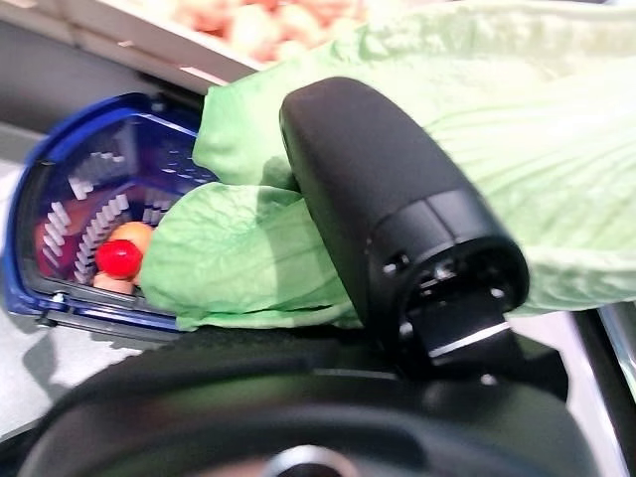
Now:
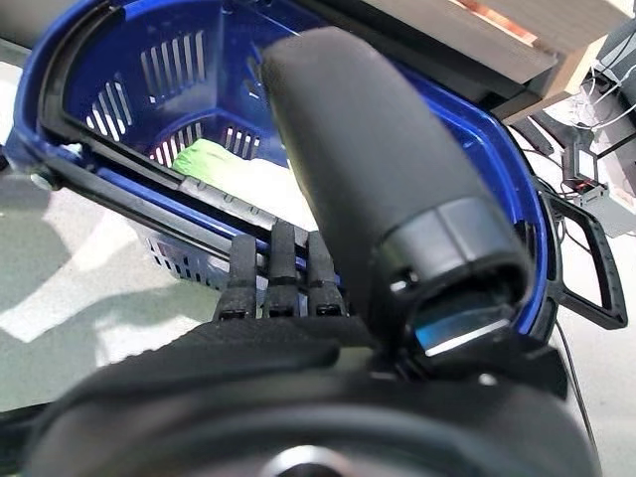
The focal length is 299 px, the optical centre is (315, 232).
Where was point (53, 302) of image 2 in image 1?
[16, 357]
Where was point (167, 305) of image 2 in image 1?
[117, 341]
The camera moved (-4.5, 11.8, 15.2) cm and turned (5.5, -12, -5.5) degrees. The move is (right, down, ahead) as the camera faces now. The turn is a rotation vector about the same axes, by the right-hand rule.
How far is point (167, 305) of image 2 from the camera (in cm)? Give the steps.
In image 1: (117, 341)
Lens distortion: small
Without the rotation = (117, 341) rotated by (-5.5, 12, 5.5) degrees = (182, 345)
Shift in y = 345 - 305 = 40 px
Pixels from centre = 345 - 232 = 113 px
Depth = (focal length * move down - pixels from centre * move ahead) / shift = (299 * 11.8 - 113 * 15.2) / 40 = (3528.2 - 1717.6) / 40 = 1810.6 / 40 = 45.3 cm
